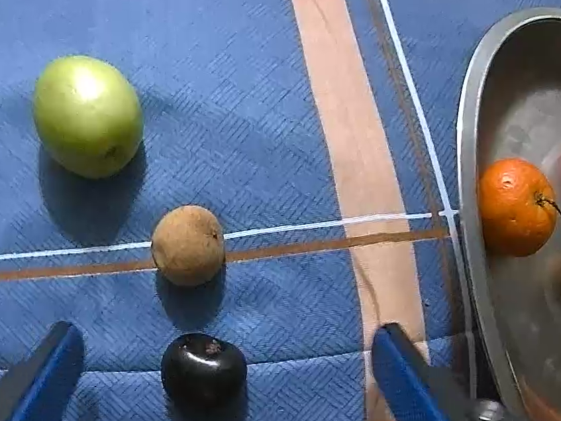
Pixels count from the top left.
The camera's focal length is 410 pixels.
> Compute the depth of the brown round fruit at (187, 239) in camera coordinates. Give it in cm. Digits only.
12.4
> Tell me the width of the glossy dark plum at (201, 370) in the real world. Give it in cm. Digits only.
2.6
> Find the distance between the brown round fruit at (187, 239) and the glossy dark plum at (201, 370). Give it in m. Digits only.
0.040
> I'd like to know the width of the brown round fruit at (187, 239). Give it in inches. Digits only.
0.9
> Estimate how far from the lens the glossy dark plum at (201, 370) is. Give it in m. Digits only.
0.114
